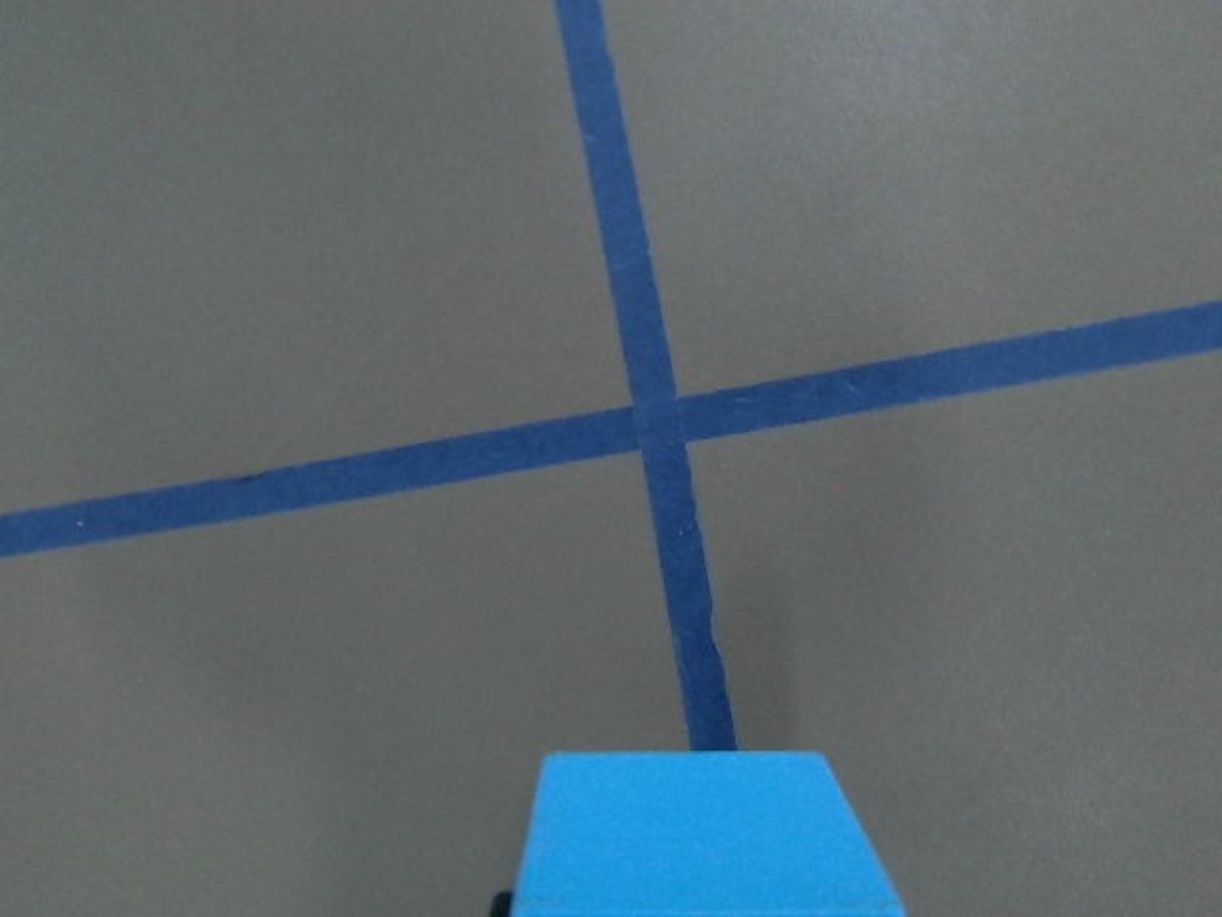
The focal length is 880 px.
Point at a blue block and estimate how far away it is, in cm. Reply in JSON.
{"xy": [638, 831], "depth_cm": 12.4}
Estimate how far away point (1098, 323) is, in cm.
18.4
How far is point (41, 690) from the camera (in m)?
0.204
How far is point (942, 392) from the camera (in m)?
0.187
